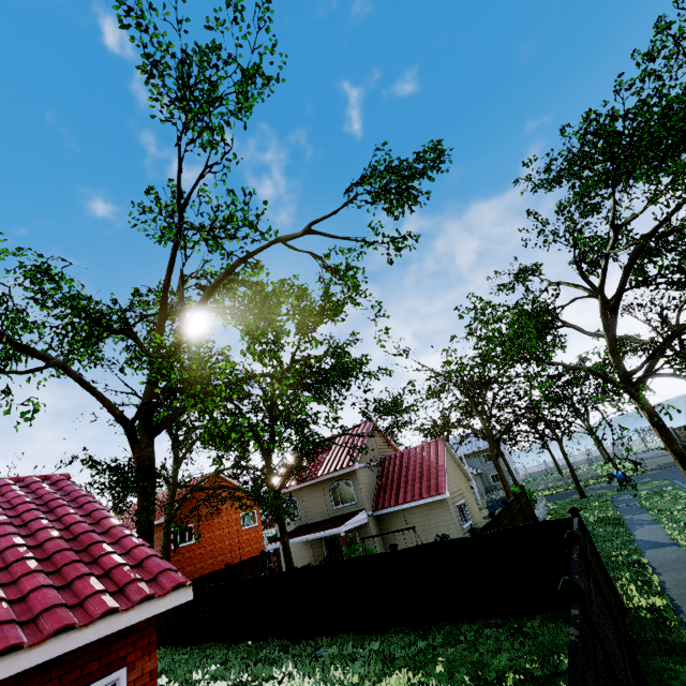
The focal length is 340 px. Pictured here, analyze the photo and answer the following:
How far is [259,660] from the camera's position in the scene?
12398mm

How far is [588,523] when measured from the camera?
1880 cm

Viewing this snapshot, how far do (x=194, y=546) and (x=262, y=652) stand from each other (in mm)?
18269

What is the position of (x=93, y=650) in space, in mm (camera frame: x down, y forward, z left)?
(4690, 5238, 3806)

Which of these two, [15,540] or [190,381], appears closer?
[15,540]

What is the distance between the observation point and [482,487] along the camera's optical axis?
5072cm

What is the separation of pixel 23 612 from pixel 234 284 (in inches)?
864

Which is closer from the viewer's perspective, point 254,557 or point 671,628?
point 671,628

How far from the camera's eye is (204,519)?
98.2 feet

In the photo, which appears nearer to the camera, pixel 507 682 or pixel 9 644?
pixel 9 644

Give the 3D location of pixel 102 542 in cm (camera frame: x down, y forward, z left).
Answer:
(391, 671, 471)

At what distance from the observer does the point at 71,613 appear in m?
4.92

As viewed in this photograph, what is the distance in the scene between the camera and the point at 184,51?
12.6 metres

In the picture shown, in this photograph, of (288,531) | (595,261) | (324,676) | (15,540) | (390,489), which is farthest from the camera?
(288,531)

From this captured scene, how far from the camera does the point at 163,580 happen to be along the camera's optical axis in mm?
5984

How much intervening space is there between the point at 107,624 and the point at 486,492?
54.6 m

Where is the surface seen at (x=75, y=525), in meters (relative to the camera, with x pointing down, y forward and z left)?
(3.78, 7.10, 5.54)

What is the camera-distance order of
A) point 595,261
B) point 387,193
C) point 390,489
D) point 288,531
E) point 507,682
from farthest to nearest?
point 288,531 → point 390,489 → point 387,193 → point 595,261 → point 507,682

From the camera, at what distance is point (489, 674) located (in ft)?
25.1

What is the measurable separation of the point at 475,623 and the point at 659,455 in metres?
48.4

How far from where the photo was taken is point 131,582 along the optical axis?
5.73 meters

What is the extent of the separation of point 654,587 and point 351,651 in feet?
30.3

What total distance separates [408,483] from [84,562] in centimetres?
1955
